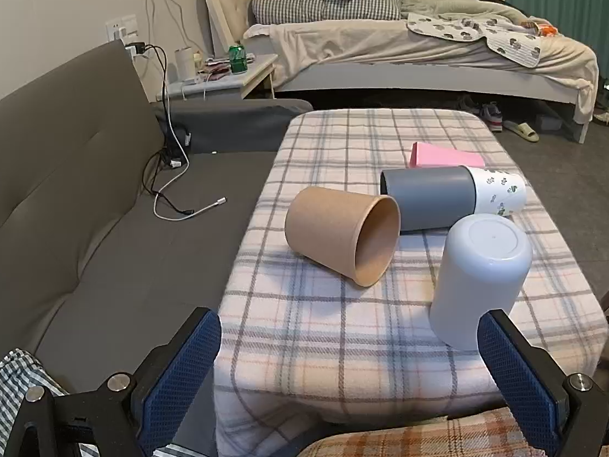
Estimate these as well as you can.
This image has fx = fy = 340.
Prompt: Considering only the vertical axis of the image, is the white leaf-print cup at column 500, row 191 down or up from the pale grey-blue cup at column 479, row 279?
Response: up

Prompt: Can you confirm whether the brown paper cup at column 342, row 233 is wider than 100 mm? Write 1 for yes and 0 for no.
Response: 0

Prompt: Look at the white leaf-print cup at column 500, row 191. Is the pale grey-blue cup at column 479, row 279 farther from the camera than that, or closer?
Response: closer

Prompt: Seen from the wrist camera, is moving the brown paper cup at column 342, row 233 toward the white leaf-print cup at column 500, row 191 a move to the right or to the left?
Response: right

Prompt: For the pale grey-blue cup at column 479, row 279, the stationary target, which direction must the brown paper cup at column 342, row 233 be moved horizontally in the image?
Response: right

